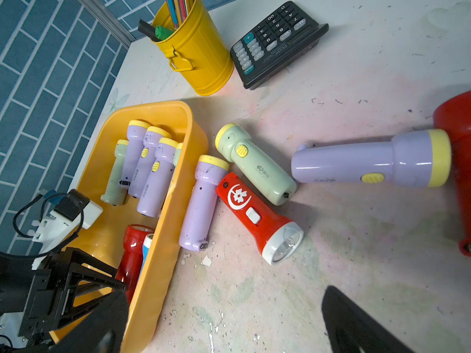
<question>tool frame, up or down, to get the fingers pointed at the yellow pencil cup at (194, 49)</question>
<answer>It's up.</answer>
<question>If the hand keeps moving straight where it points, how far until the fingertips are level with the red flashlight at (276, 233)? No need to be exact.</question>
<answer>9 cm in the pointing direction.</answer>
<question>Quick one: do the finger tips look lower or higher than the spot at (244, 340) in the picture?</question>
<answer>The finger tips are higher in the picture.</answer>
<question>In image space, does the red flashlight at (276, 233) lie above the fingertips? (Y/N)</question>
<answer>Y.</answer>
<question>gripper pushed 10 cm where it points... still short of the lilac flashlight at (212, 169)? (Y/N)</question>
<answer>Y</answer>
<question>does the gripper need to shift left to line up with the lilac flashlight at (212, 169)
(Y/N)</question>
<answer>Y</answer>
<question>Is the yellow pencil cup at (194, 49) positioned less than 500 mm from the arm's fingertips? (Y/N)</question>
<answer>Y</answer>
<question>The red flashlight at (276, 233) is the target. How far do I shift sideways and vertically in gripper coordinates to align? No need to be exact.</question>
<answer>It's 5 cm to the right and 4 cm down in the gripper's frame.</answer>
